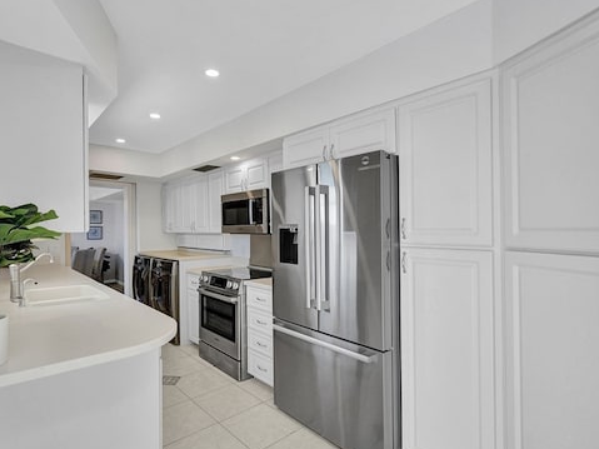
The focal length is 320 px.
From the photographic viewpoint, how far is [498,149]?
158 cm

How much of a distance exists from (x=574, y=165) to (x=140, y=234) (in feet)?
15.4

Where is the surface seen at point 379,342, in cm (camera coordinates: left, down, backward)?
(-42, 65, -181)

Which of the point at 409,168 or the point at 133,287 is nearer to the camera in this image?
the point at 409,168

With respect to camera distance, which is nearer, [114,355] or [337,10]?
[114,355]

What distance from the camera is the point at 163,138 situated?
11.7 feet

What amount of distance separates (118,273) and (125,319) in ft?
21.9

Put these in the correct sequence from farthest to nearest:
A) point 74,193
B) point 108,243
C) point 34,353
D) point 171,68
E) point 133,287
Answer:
point 108,243 > point 133,287 > point 171,68 > point 74,193 > point 34,353

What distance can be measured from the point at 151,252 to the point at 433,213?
159 inches

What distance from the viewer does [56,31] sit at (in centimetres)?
114

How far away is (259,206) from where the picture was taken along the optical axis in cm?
309

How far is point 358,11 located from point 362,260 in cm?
126

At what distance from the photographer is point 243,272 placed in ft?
11.1

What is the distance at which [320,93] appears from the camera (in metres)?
2.28

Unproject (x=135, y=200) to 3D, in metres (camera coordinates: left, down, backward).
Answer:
(2.45, -0.35, -4.55)

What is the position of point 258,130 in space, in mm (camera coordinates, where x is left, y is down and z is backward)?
(373, -804, -2780)

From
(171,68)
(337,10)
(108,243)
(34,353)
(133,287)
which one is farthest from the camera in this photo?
(108,243)

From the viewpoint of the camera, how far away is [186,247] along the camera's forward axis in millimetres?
4814

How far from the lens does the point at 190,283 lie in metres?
3.63

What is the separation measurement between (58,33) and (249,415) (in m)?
2.48

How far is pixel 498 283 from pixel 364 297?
0.62m

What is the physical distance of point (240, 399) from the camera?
2516 mm

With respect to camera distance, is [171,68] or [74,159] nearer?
[74,159]
